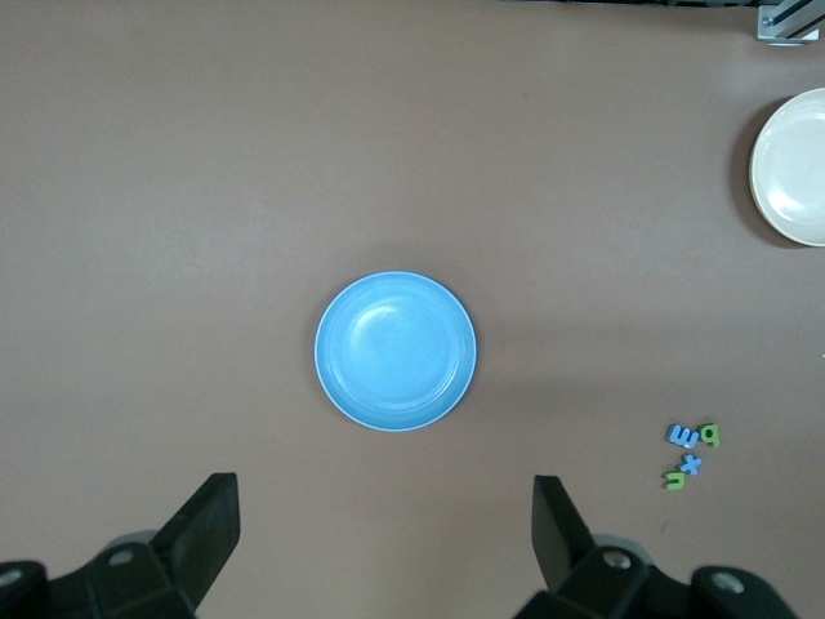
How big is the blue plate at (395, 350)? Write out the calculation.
Real size ≈ 20.0 cm
Edge pixels: (315, 351), (476, 351)
Size in pixels = 476 - 315 = 161 px
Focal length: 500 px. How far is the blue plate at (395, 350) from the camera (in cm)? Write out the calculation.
Distance from the camera = focal length × real size / size in pixels = 500 × 20.0 / 161 = 62.1 cm
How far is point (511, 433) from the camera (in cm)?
65.9
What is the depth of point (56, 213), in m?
0.614
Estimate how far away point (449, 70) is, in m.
0.628
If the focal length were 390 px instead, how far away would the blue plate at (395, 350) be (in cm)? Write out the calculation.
Distance from the camera = focal length × real size / size in pixels = 390 × 20.0 / 161 = 48.4 cm
